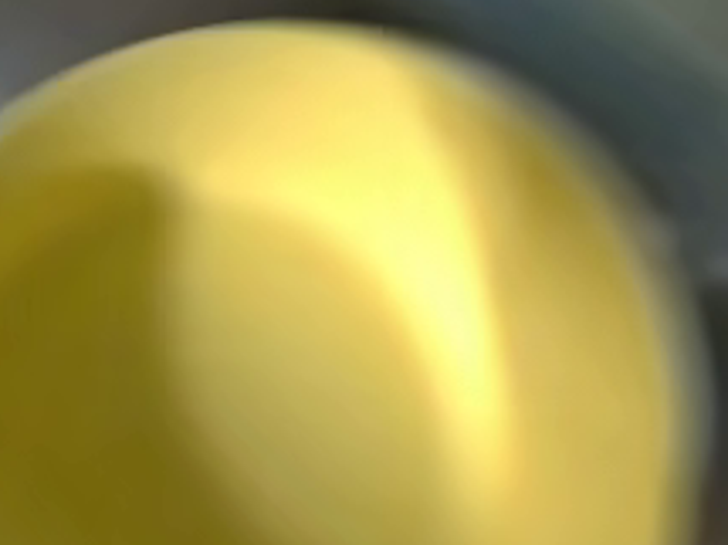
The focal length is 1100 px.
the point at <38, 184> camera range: 154 mm
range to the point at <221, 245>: 169 mm
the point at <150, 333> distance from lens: 170 mm
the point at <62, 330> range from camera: 164 mm
